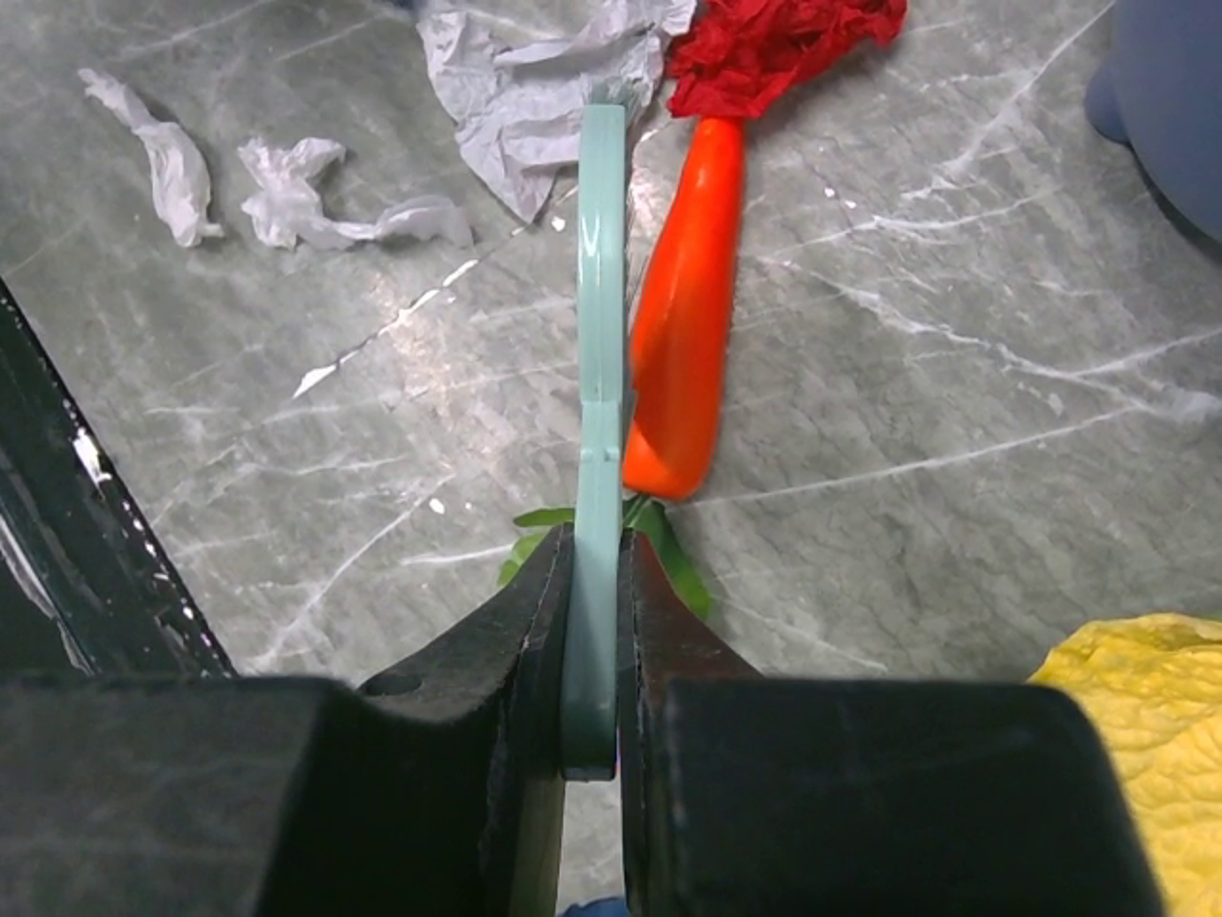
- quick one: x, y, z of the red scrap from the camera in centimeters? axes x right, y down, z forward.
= (5.2, -17.0, 31.2)
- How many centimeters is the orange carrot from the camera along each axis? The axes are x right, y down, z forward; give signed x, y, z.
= (2.2, -5.0, 30.4)
